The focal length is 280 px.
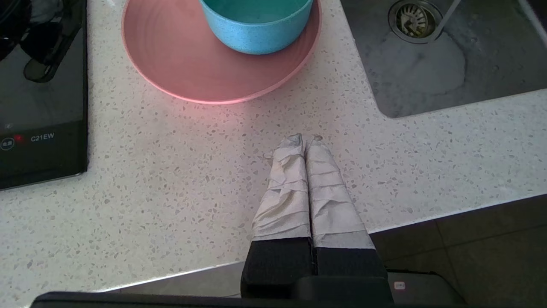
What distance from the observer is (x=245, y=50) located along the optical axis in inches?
11.32

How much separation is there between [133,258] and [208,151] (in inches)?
4.60

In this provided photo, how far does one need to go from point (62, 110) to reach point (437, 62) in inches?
15.99

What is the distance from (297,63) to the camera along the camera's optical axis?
27.5 cm

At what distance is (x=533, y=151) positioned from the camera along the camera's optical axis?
280 millimetres

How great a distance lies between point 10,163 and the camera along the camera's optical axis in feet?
0.861

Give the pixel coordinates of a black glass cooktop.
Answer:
(39, 107)

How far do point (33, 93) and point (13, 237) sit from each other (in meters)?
0.144

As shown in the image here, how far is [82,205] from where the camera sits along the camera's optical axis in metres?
0.258

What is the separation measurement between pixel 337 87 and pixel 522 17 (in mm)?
249

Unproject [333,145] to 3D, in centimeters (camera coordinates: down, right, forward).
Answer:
(-1.2, 5.9, 27.9)

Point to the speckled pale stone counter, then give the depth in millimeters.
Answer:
[170,179], 266 millimeters

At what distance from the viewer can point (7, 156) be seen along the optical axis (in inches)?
10.41

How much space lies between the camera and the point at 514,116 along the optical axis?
0.957 ft

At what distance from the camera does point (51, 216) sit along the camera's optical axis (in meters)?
0.255

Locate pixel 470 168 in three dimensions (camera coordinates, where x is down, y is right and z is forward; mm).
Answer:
(11, 194, 274)
